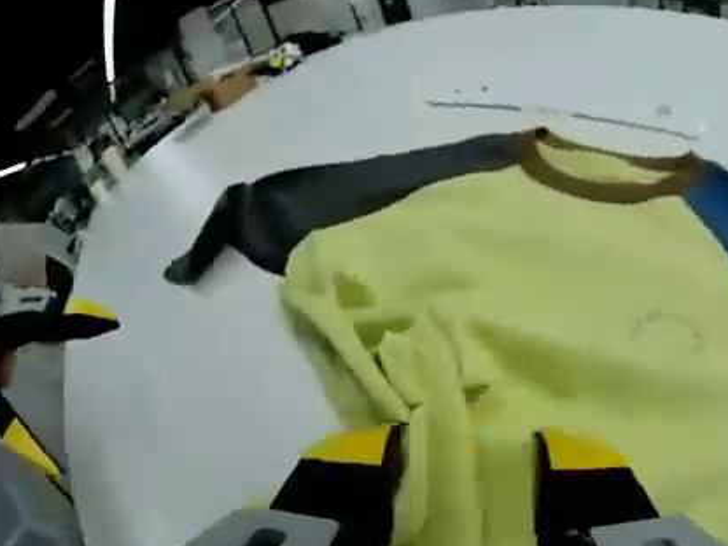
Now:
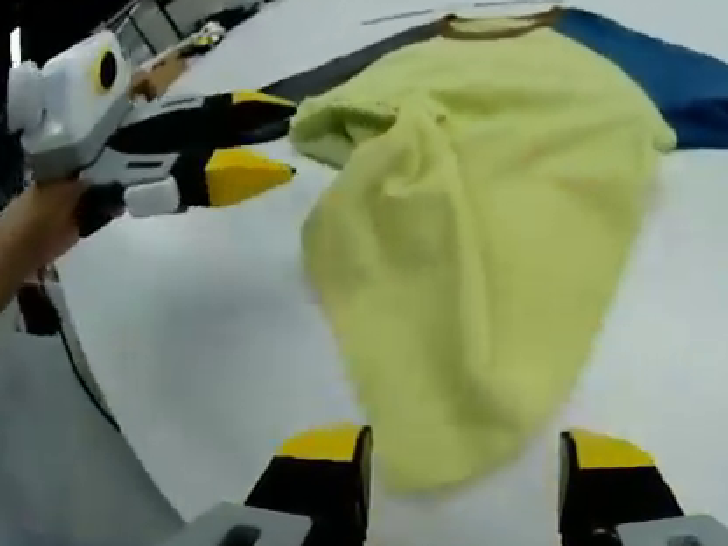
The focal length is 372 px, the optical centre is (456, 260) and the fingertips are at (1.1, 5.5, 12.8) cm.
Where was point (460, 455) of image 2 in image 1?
out of view
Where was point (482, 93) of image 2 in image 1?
[556, 354]
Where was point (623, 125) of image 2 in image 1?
out of view
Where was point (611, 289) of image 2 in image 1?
out of view
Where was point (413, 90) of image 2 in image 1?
[459, 282]
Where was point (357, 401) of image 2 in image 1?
out of view
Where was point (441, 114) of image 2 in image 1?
[483, 380]
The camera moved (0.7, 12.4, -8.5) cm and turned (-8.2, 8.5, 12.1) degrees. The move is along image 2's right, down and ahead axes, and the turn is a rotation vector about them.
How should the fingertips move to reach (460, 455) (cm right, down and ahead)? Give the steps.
In image 1: out of view, so can't triangulate
Depth by eye ~ 13.5 cm
Right of the camera ~ 0.1 cm
Down from the camera ~ 7.9 cm
Offset = (right, down, depth) - fingertips = (0.1, 7.9, 13.5) - (1.1, 5.5, 12.8) = (-1.0, 2.4, 0.7) cm
Would closing now pinch that exact spot? no
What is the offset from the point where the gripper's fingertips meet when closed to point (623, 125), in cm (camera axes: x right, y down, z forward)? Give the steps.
In image 1: out of view, so can't triangulate
Depth by eye ~ 19.9 cm
Right of the camera ~ 10.1 cm
Down from the camera ~ -8.2 cm
Offset = (right, down, depth) - fingertips = (10.1, -8.2, 19.9) - (1.1, 5.5, 12.8) = (9.0, -13.7, 7.1) cm
Would closing now pinch that exact spot? no
